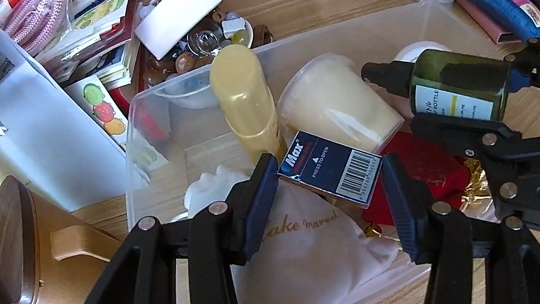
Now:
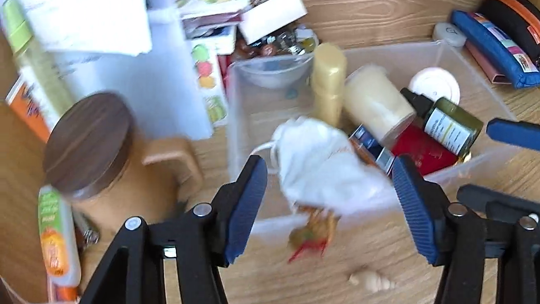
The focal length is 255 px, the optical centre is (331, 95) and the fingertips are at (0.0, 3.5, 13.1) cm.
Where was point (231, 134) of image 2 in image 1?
[127, 203]
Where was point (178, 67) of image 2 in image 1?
[72, 120]
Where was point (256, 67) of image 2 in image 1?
[174, 90]
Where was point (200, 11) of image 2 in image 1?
[72, 44]
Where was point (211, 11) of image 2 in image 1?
[84, 40]
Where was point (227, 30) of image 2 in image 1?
[120, 54]
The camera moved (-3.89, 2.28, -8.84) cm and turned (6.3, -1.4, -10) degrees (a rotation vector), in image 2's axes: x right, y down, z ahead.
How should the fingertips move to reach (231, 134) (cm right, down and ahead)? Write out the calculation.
Match in image 1: (127, 203)
Lens distortion: too large to triangulate
Depth ~ 17.6 cm
Right of the camera ~ -7.4 cm
Down from the camera ~ 2.9 cm
From the fingertips = (right, down, depth) - fingertips = (-7.4, 2.9, 17.6) - (0.0, 3.5, 13.1) = (-7.4, -0.6, 4.5) cm
Between the fingers? no
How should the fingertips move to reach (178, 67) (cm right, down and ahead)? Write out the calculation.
Match in image 1: (72, 120)
Lens distortion: too large to triangulate
Depth ~ 19.7 cm
Right of the camera ~ -13.7 cm
Down from the camera ~ -2.4 cm
From the fingertips = (right, down, depth) - fingertips = (-13.7, -2.4, 19.7) - (0.0, 3.5, 13.1) = (-13.7, -5.9, 6.6) cm
Between the fingers? no
